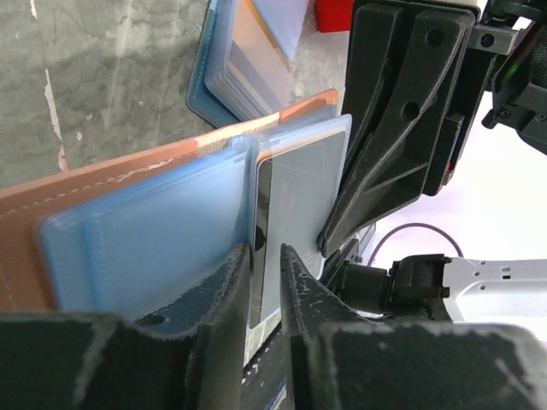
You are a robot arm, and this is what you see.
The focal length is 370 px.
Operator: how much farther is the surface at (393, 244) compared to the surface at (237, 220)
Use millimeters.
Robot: 644
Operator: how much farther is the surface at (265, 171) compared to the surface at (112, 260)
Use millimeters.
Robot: 38
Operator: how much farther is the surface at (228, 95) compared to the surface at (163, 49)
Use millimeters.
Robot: 32
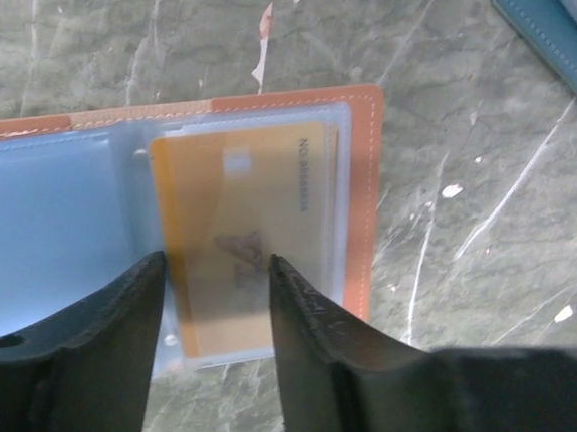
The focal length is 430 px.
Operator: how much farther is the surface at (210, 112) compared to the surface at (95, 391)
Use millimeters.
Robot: 69
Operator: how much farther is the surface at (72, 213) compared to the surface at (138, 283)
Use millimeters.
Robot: 25
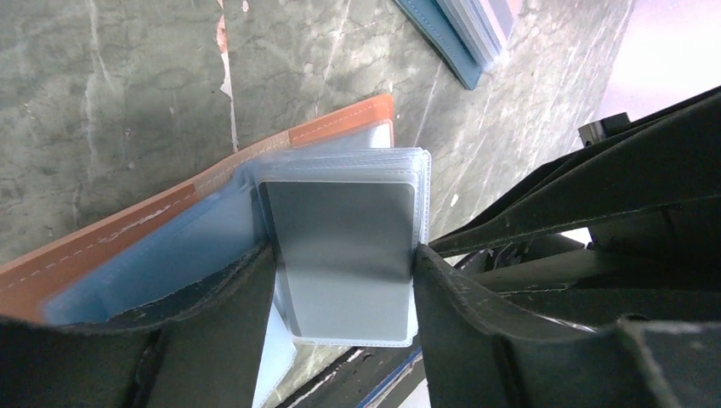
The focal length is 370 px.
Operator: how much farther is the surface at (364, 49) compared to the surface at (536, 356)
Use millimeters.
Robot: 110
